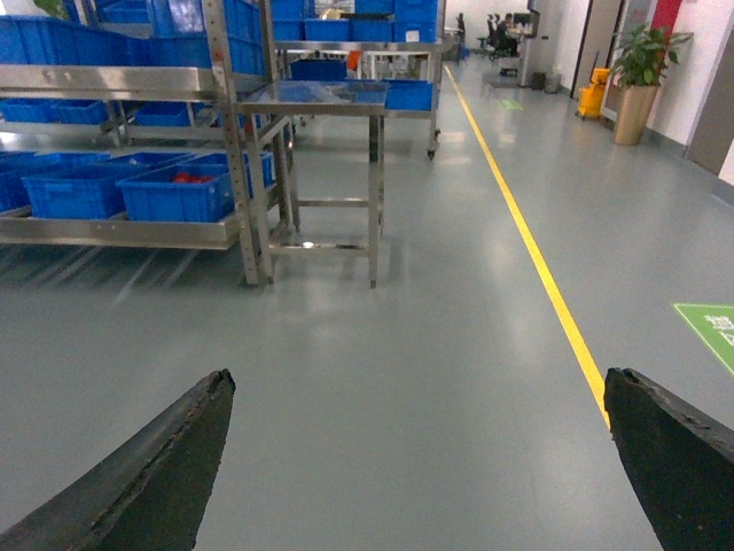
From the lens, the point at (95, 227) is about 1782 mm away.
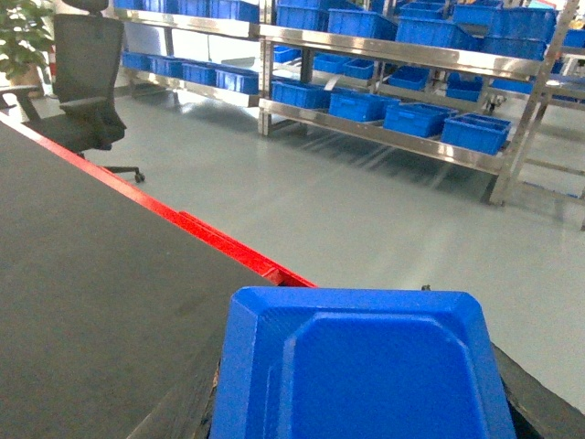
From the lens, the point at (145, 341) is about 400 mm away.
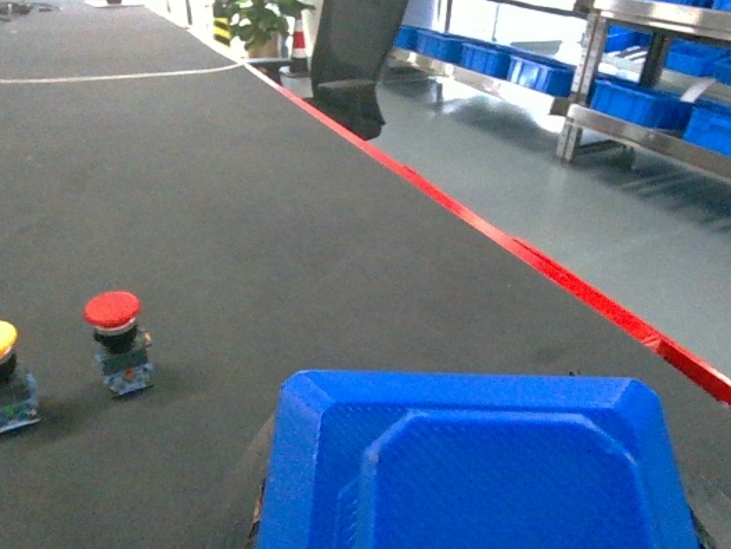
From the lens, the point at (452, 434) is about 61 mm away.
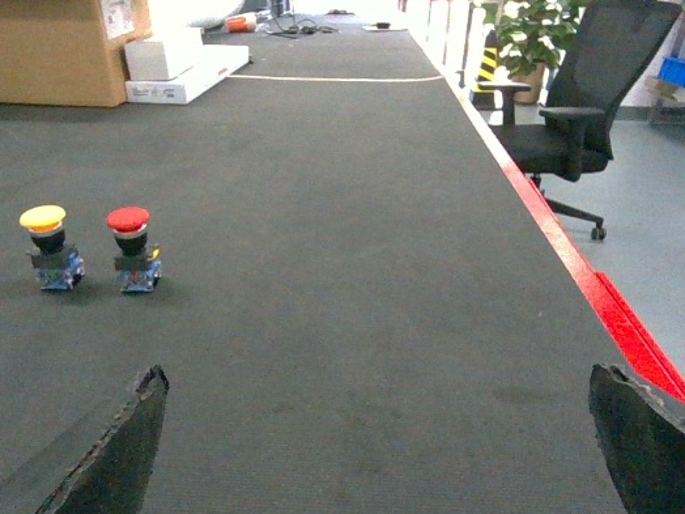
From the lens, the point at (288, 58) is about 1672 mm away.
